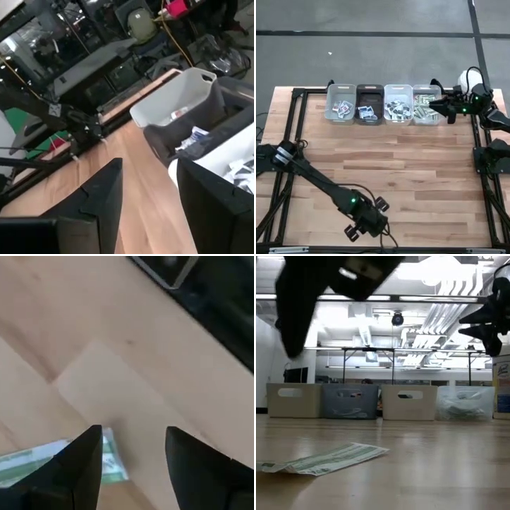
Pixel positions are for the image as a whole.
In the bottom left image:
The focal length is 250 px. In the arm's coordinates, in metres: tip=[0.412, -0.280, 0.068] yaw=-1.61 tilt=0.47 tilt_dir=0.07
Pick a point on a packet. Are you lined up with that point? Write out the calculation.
Packet: at (20, 467)
Spot straight below the gripper: (135, 437)
Error right in the picture ≈ -0.074 m
Error up in the picture ≈ -0.020 m
Picture right, in the arm's axes = (cos(yaw), sin(yaw)) = (cos(-1.61), sin(-1.61)) = (-0.039, -0.999)
Picture up, in the arm's axes = (-sin(yaw), cos(yaw)) = (0.999, -0.039)
Move = error right · picture right + error up · picture up = -0.074 · (-0.039, -0.999) + (-0.020) · (0.999, -0.039) = (-0.017, 0.075) m
New position = tip + move = (0.412, -0.280) + (-0.017, 0.075) = (0.395, -0.205) m
Distance to move = √((-0.017)² + 0.075²) = 0.077 m
Lined up (within 0.02 m)? 0.077 ≥ 0.02, so no
